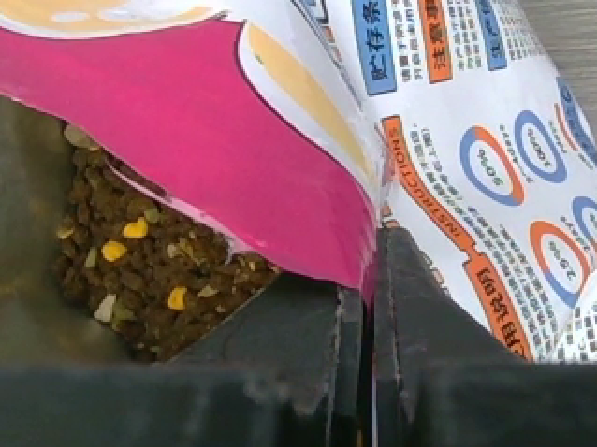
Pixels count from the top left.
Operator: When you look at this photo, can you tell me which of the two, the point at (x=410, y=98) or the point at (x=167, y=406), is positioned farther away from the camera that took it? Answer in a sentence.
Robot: Comparing how far the point at (x=410, y=98) and the point at (x=167, y=406) are from the camera, the farther is the point at (x=410, y=98).
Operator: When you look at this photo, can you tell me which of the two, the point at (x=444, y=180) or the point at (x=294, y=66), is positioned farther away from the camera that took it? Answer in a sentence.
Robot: Comparing how far the point at (x=444, y=180) and the point at (x=294, y=66) are from the camera, the farther is the point at (x=444, y=180).
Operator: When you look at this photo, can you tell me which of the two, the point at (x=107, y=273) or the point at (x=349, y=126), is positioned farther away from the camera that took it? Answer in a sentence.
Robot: Comparing how far the point at (x=107, y=273) and the point at (x=349, y=126) are from the camera, the farther is the point at (x=107, y=273).
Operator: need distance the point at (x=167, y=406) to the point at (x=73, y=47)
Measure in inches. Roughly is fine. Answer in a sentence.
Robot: The real-world distance between the point at (x=167, y=406) and the point at (x=73, y=47) is approximately 3 in.
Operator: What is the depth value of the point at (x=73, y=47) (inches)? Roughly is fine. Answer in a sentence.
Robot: The point at (x=73, y=47) is at a depth of 4 in.
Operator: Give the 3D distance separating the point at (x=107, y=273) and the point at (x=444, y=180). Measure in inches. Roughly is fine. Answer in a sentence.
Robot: The point at (x=444, y=180) lies at a distance from the point at (x=107, y=273) of about 8 in.
